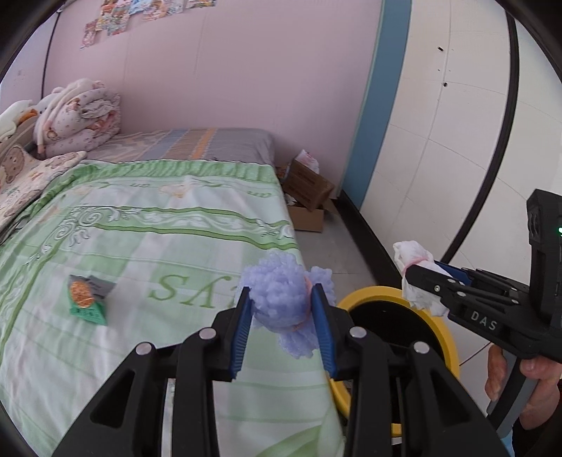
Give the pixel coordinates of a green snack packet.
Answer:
(86,298)

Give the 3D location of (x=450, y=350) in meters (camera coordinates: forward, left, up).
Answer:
(0.261, -0.306, -0.201)

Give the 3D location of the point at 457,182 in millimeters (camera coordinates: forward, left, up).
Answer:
(602, -676, 219)

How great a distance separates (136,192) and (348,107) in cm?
145.7

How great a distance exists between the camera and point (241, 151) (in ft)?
2.90

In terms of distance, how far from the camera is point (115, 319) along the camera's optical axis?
0.702ft

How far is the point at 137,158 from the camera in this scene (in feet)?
2.41

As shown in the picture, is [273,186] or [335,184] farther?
[335,184]

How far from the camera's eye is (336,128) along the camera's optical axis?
4.597 ft

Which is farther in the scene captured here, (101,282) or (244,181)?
(244,181)

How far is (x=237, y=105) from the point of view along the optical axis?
125.0cm

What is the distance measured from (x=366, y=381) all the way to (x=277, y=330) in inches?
2.54

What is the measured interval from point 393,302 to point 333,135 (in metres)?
1.40

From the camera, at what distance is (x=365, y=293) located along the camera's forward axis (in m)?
0.35

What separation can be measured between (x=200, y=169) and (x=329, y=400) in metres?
0.70

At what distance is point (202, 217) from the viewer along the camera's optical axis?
427 millimetres

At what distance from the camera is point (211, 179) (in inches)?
23.04

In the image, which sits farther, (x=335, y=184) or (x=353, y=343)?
(x=335, y=184)
